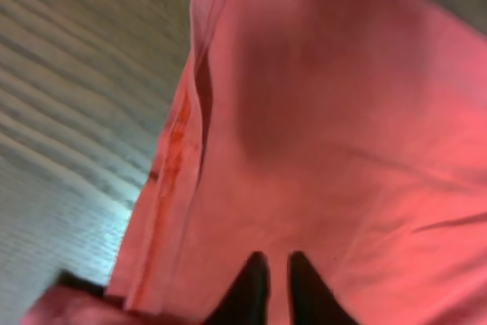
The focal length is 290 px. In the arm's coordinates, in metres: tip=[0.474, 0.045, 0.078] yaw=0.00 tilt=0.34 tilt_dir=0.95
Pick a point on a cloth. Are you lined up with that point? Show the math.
Cloth: pixel (361, 144)
Going straight down, the gripper lands at: (247, 191)
Error right in the image ≈ 0.073 m
Error up in the image ≈ 0.028 m
Image right, in the arm's axes = (cos(yaw), sin(yaw)) = (cos(0.00), sin(0.00)) = (1.000, 0.000)
Image up, in the arm's axes = (-sin(yaw), cos(yaw)) = (0.000, 1.000)
Move = error right × image right + error up × image up = 0.073 × (1.000, 0.000) + 0.028 × (0.000, 1.000) = (0.073, 0.028) m
New position = tip + move = (0.474, 0.045) + (0.073, 0.028) = (0.547, 0.073) m
Length of the move = √(0.073² + 0.028²) = 0.078 m
Lined up (within 0.02 m)? 0.078 ≥ 0.02, so no
